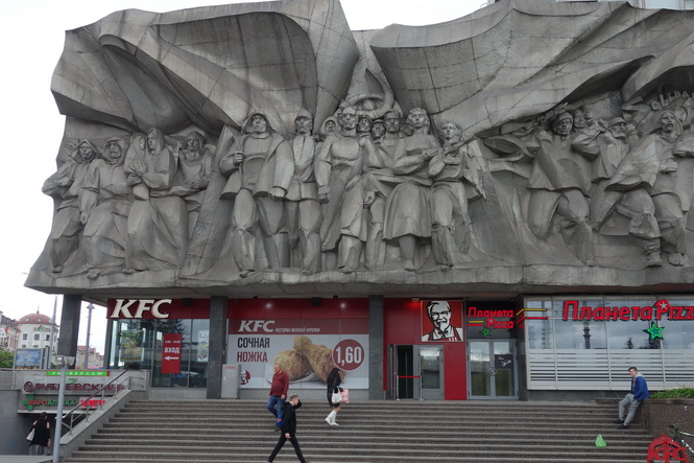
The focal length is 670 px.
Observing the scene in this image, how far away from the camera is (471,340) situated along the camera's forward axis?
2581cm

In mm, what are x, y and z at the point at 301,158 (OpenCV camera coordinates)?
(-1563, -2492, 23134)

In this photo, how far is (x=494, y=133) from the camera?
22.7m

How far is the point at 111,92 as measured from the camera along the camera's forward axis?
25478 millimetres

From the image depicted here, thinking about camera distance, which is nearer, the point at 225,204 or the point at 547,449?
the point at 547,449

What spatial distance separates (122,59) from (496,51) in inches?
518

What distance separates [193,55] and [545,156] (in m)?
12.6

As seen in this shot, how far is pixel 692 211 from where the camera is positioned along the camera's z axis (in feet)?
74.0

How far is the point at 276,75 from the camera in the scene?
23693 millimetres

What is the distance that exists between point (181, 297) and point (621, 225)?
54.4ft

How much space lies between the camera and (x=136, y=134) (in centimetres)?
2601

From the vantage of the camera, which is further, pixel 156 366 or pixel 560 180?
pixel 156 366

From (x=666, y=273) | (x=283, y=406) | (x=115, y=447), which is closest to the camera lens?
(x=283, y=406)

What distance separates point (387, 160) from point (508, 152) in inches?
167

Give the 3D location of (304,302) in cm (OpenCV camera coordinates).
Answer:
(-169, 281, 2666)

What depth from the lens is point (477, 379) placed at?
25450mm

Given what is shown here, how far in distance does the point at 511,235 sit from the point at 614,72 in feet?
21.3

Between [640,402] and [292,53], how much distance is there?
15.4 meters

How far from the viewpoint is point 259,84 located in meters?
23.9

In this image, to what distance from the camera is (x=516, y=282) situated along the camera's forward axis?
72.6 feet

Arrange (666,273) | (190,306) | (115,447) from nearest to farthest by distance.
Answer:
(115,447), (666,273), (190,306)

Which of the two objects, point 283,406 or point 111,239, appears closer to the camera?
point 283,406

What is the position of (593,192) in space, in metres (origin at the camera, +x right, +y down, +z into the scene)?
(8.46, -1.33, 22.90)
